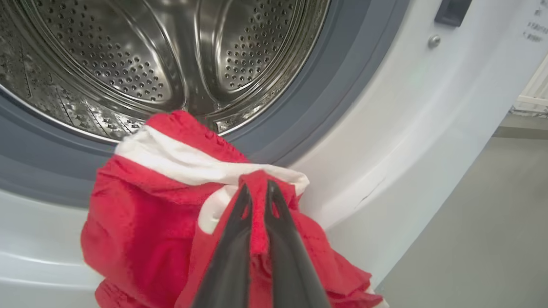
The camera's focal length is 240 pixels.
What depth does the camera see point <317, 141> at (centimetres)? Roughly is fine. About 20 cm
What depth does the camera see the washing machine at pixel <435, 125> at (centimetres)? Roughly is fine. About 19 cm
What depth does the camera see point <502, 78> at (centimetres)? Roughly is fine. About 17 cm
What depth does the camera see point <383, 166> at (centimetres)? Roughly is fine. About 21 cm
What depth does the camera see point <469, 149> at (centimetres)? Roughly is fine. About 20 cm
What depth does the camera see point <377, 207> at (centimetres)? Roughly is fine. About 23 cm
